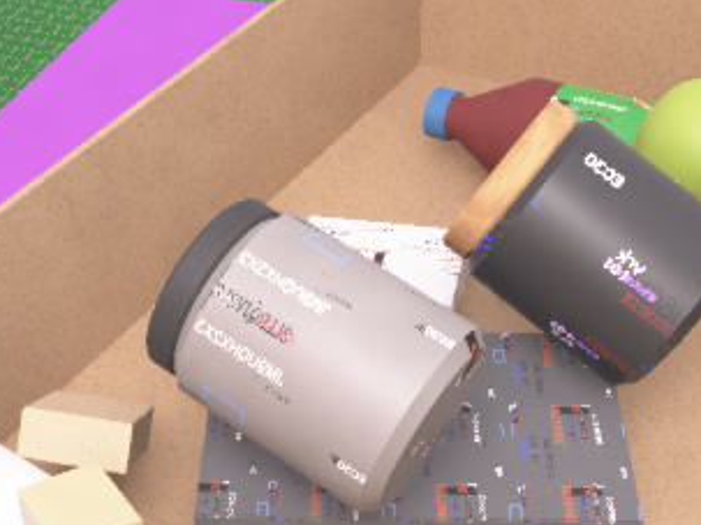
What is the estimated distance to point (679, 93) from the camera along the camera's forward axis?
732 millimetres

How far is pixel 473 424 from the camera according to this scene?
26.28 inches

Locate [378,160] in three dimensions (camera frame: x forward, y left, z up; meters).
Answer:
(0.922, -0.016, 0.062)

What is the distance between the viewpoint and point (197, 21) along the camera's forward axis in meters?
1.089

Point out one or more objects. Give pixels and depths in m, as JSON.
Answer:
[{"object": "box", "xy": [84, 431], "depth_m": 0.618}]

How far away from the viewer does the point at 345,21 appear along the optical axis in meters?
0.909

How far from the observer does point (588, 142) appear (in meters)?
0.649

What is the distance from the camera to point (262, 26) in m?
0.822

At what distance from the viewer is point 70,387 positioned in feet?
2.444

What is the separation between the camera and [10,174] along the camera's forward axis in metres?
0.919
